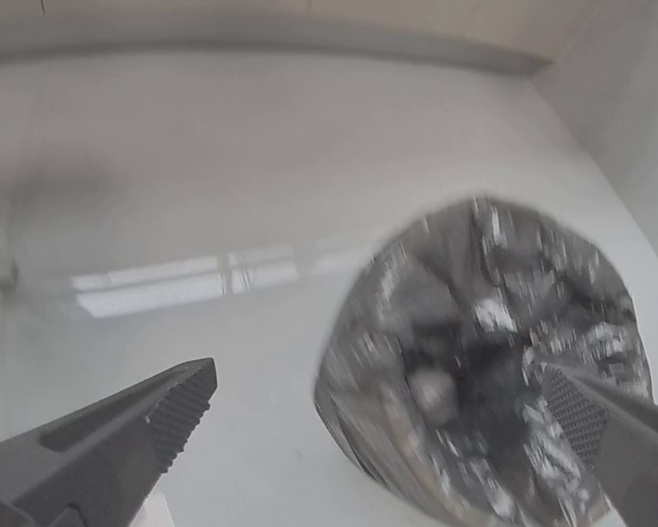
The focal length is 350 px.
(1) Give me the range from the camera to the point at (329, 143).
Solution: 556mm
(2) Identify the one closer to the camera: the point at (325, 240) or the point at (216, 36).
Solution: the point at (325, 240)
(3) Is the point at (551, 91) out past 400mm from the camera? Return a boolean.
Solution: true
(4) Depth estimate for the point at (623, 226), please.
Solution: 701mm
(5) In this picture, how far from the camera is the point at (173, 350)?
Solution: 373mm
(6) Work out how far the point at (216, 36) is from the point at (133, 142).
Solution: 284mm
